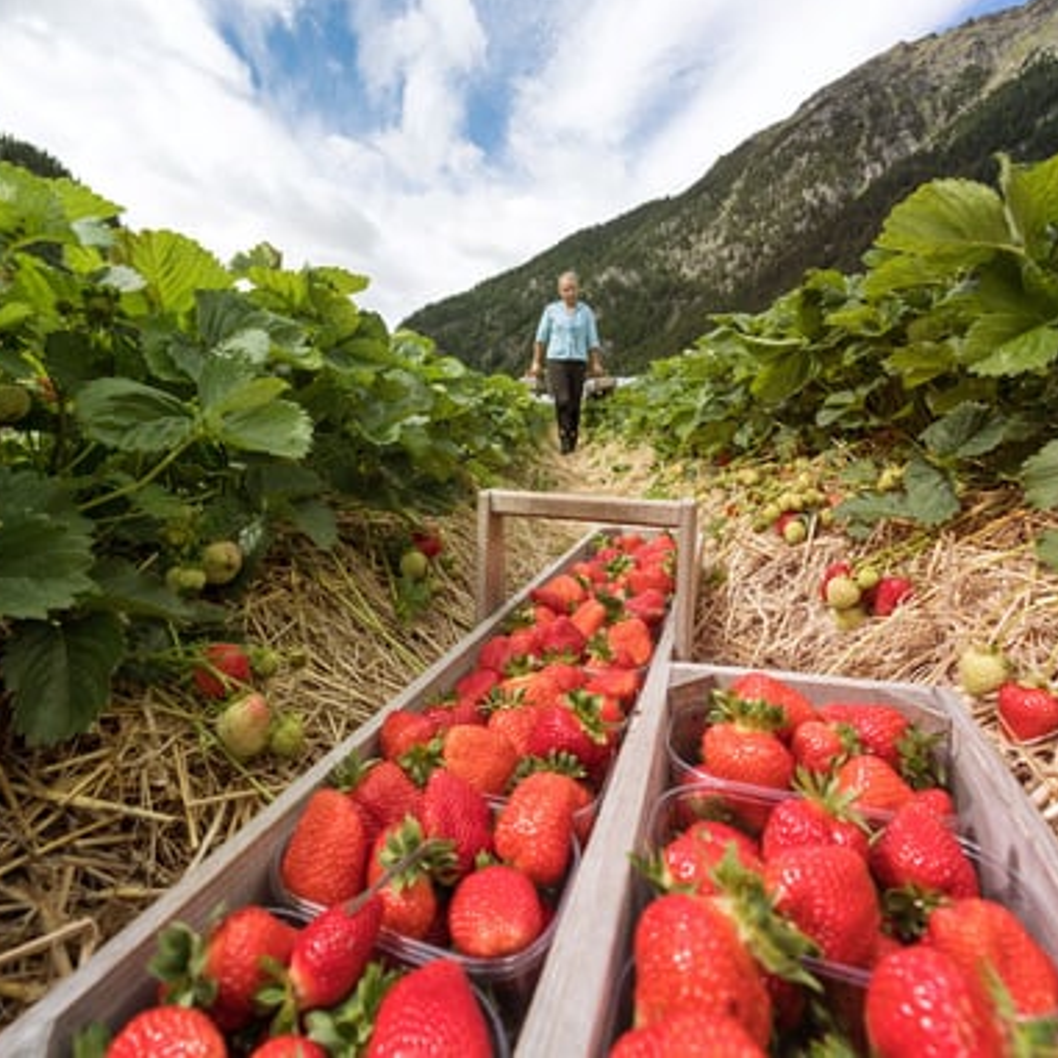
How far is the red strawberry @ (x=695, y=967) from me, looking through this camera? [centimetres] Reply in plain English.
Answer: The image puts the red strawberry @ (x=695, y=967) at a depth of 21 centimetres.
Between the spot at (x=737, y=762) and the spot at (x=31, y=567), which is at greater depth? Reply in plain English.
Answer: Between the spot at (x=737, y=762) and the spot at (x=31, y=567), the object deeper in the scene is the spot at (x=737, y=762).
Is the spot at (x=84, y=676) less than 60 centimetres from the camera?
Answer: yes
